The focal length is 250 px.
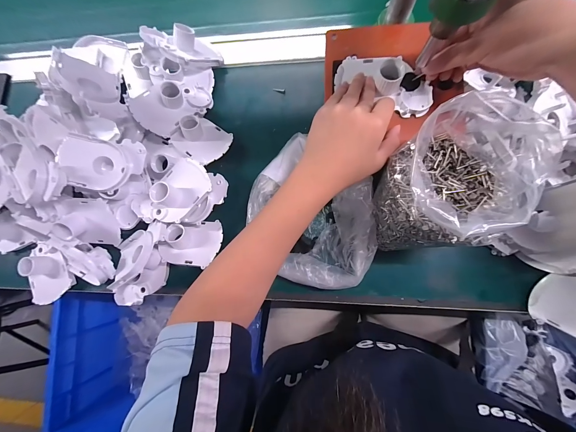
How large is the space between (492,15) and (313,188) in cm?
20.4

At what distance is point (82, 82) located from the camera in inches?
11.66

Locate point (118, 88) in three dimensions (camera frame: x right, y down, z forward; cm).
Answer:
(-22.7, -17.0, 32.8)

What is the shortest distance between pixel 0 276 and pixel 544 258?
815 mm

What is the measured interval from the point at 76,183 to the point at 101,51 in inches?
8.80

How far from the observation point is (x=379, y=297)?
0.319m

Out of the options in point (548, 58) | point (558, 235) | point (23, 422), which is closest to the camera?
point (548, 58)

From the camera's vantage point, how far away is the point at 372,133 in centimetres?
21.9

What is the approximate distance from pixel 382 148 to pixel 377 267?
0.511ft

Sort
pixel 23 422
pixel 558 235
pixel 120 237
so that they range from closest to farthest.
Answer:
pixel 558 235, pixel 120 237, pixel 23 422

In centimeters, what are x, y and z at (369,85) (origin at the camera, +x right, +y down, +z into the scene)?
(9.1, -14.4, 27.2)

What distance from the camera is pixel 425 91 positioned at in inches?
10.60

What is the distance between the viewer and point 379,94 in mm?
274

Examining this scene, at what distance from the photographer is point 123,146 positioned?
0.306 meters

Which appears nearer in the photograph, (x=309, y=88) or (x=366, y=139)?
(x=366, y=139)

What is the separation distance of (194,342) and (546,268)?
37.4 centimetres

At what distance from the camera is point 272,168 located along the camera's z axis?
0.328 metres

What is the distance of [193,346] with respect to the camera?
0.219 metres

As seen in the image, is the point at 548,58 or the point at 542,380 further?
the point at 542,380

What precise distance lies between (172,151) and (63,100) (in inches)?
5.63

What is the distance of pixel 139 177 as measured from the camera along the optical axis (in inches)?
13.16

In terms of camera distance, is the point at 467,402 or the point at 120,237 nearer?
the point at 467,402

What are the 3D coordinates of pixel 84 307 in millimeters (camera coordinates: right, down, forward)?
(-488, 219, 589)
